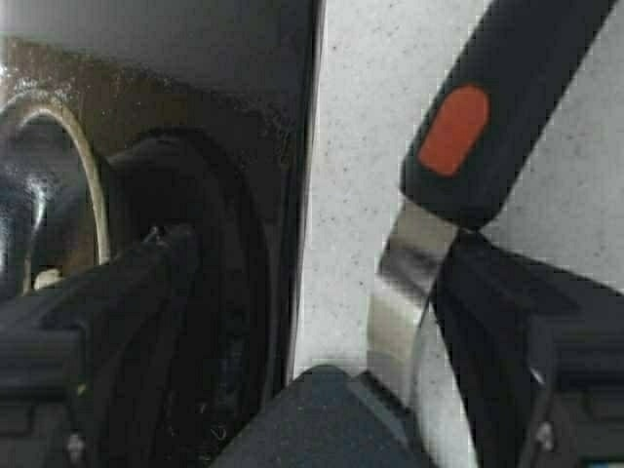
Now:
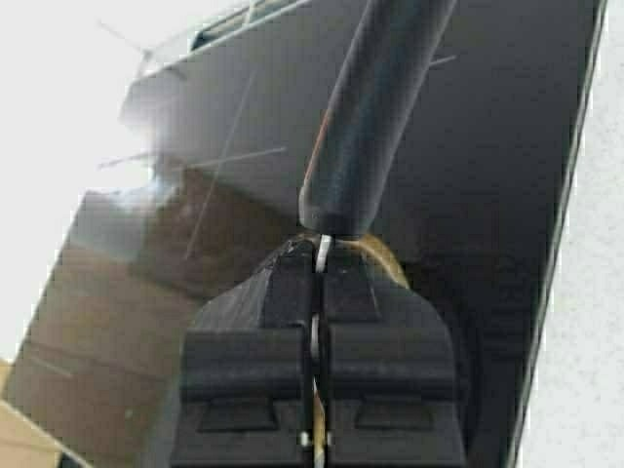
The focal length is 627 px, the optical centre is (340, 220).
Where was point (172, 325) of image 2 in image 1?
out of view
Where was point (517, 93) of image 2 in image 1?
out of view
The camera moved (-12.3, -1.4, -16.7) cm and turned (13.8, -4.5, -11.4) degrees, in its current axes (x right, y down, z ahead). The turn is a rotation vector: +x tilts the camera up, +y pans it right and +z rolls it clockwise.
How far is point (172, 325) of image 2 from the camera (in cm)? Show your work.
In image 1: out of view, so can't triangulate
Depth: about 62.1 cm
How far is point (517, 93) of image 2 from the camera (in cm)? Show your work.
In image 1: out of view, so can't triangulate
Depth: about 41.5 cm
